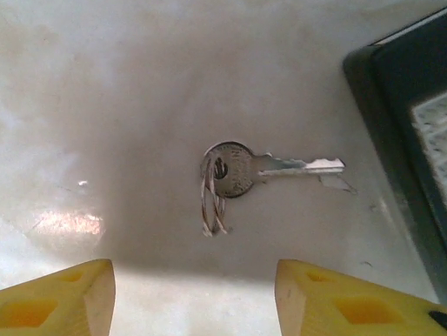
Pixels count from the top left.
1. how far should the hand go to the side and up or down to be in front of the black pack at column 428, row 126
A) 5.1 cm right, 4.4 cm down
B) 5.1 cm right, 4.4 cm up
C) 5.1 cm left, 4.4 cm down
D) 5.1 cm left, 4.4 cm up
B) 5.1 cm right, 4.4 cm up
